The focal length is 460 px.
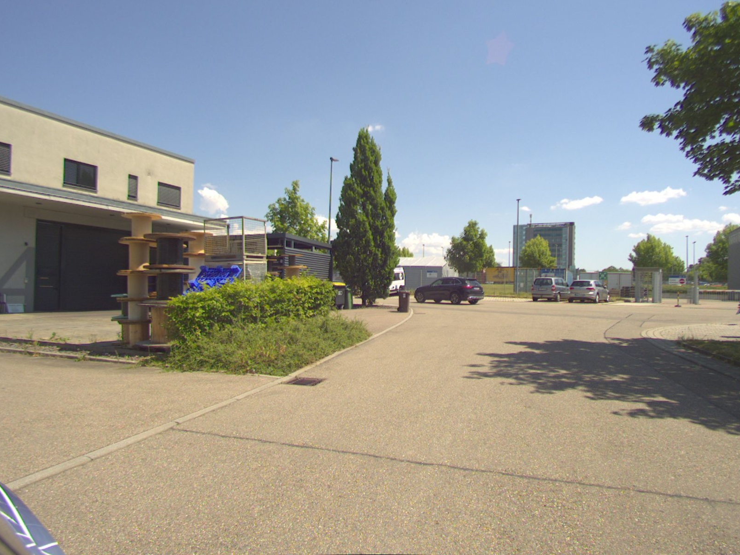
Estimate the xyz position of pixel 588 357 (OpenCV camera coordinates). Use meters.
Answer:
(4.17, 1.47, 8.71)

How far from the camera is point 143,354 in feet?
29.9

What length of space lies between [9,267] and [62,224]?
2.97 meters

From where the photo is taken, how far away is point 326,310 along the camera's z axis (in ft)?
39.7

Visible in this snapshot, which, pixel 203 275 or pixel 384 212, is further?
pixel 384 212

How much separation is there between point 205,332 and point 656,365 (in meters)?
7.97

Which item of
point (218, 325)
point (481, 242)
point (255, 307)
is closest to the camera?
point (218, 325)

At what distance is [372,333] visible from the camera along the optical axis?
12.8m

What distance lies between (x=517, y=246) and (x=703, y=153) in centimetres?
2798

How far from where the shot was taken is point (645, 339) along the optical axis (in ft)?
36.9

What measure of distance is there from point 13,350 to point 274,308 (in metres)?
5.93

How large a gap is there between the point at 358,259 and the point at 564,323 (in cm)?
1071

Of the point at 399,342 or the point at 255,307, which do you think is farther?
the point at 399,342

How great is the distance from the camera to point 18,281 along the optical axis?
20.8 meters

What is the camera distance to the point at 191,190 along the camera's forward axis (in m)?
29.1

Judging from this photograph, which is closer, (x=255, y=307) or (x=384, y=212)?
(x=255, y=307)

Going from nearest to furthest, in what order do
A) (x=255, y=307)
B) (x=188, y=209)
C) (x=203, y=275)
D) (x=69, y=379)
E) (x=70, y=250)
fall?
(x=69, y=379) < (x=255, y=307) < (x=203, y=275) < (x=70, y=250) < (x=188, y=209)

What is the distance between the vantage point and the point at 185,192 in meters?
28.8

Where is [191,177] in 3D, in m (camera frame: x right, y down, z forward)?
(-11.23, -6.12, 29.17)

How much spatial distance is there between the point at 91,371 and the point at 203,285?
2.28 meters

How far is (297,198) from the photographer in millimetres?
30554

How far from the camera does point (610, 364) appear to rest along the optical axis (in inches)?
315

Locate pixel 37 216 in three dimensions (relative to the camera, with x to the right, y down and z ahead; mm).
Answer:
(-15250, -2708, 21375)
